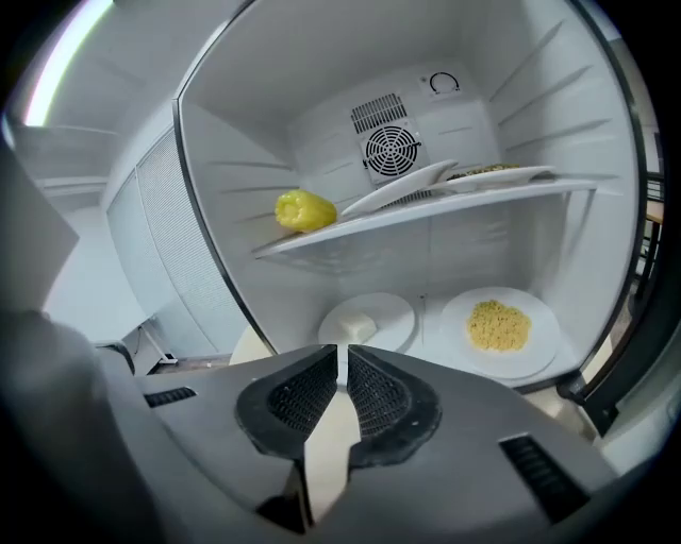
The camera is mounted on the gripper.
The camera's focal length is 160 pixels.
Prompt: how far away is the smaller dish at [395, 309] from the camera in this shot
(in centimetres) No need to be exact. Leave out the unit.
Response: 25

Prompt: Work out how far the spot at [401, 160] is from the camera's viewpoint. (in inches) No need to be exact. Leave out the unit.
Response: 8

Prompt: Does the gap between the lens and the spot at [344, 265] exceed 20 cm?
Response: Yes.

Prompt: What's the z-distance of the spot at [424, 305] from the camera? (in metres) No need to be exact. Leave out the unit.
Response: 0.24

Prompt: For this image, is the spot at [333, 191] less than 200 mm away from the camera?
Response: No.

